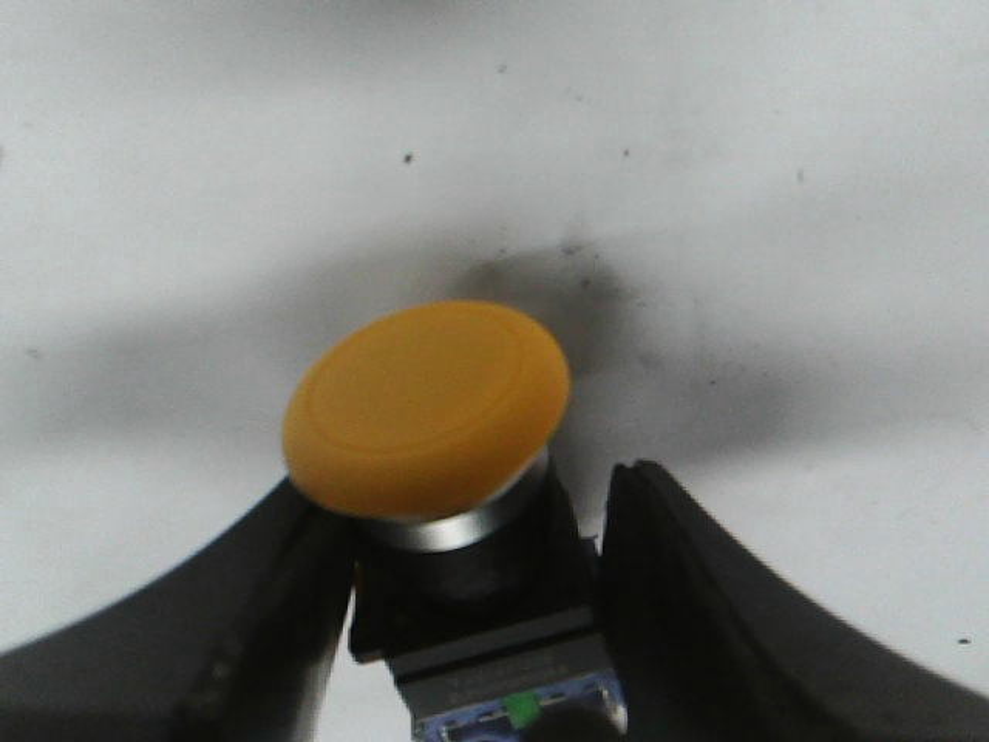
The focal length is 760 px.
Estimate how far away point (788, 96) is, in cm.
11.6
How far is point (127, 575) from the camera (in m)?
0.142
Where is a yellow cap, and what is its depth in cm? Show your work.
Position in the image: (421, 416)
Endpoints: (284, 448), (567, 377)
Size in pixels = sqrt((567 - 284)^2 + (448 - 377)^2) = 292 px
Real size ≈ 3.8 cm
Distance = focal length * real size / size in pixels = 760 * 3.8 / 292 = 9.9 cm
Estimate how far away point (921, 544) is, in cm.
15.8
